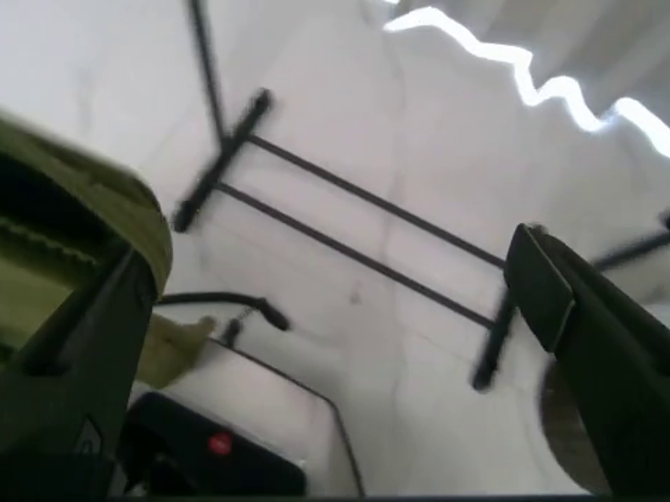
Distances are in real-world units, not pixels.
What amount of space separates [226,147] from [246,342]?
43.8cm

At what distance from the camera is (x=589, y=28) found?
1.054m

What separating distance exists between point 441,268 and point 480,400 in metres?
0.291

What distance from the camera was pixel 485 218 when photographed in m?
1.089

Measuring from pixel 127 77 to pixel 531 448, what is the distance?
124.5 centimetres

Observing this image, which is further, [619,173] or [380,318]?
[619,173]

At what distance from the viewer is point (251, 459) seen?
0.626 m

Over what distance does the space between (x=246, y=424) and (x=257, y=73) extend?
33.88 inches

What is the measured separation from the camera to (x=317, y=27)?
1.200 meters

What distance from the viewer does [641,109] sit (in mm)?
1194

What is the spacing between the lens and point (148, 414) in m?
0.631

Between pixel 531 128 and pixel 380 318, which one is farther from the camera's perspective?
pixel 531 128

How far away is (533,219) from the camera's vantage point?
43.28 inches

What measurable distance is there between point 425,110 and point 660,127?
0.613 meters

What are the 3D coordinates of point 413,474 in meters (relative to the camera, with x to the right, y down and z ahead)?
(0.154, 0.443, 0.901)

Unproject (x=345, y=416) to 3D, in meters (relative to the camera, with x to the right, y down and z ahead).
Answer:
(0.019, 0.333, 0.913)

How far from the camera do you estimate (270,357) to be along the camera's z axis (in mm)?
922

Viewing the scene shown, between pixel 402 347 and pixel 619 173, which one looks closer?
pixel 402 347

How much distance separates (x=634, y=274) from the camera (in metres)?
1.102

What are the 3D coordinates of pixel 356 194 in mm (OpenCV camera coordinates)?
(47, -133, 1061)

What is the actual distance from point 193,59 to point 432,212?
0.706 m
